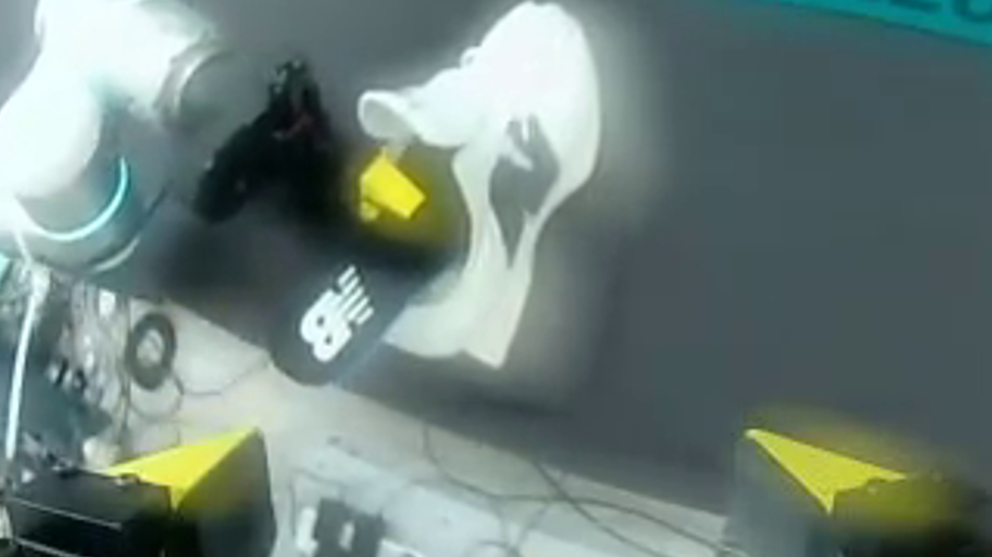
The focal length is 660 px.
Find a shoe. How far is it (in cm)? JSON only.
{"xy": [514, 116], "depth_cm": 44.1}
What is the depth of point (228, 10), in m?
0.704
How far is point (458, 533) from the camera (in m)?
1.047
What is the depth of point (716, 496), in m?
0.395
